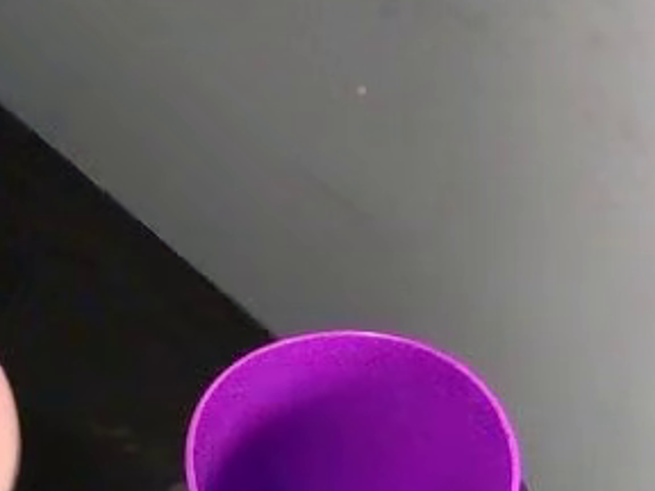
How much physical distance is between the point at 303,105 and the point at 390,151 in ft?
0.279

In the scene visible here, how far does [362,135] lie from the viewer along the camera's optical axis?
29.34 inches

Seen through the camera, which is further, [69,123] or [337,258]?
[69,123]

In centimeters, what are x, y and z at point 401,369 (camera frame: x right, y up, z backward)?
(1.3, -2.2, -16.0)

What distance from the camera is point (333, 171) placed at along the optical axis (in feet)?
2.512

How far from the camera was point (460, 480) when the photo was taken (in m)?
0.162

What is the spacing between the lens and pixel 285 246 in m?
0.806

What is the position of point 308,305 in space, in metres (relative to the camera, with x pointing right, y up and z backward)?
(-0.018, -0.053, -0.815)

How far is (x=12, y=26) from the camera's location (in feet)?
2.840

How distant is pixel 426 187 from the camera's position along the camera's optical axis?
0.736 m

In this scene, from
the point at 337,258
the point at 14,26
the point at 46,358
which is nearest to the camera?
the point at 46,358

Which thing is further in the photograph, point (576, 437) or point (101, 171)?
point (101, 171)

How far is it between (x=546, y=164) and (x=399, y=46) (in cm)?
14.8

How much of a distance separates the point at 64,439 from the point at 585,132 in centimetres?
46.3

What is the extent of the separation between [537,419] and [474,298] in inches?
4.42

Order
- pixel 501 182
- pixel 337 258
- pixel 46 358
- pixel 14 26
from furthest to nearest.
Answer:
pixel 14 26 → pixel 337 258 → pixel 501 182 → pixel 46 358

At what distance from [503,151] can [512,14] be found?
0.344 ft

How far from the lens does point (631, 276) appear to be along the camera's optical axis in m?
0.690

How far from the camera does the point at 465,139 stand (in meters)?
0.711

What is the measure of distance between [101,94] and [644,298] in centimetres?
51.5

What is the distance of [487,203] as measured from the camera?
0.719 m

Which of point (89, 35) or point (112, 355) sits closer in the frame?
point (112, 355)

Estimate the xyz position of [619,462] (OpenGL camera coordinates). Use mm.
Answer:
(232, -172, -737)
